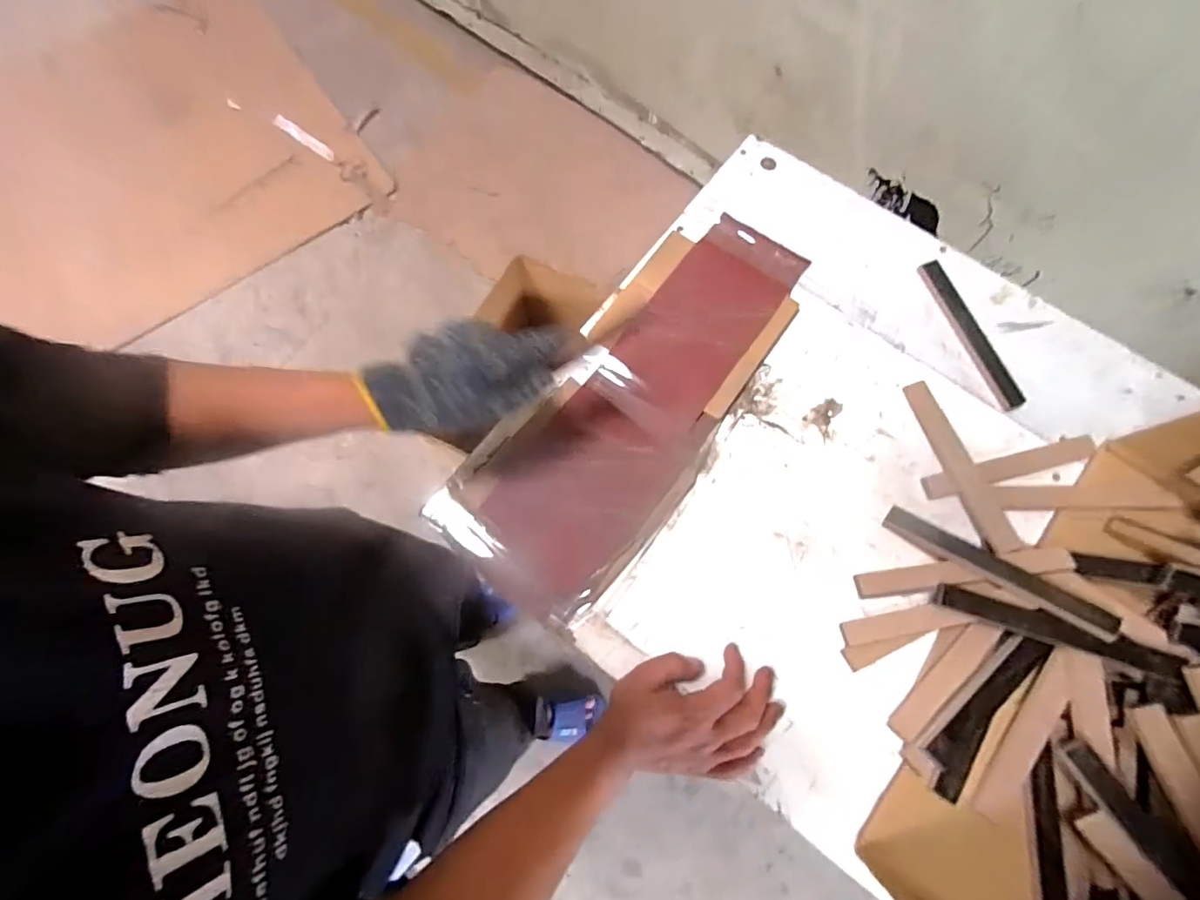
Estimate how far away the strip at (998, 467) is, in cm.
49.5
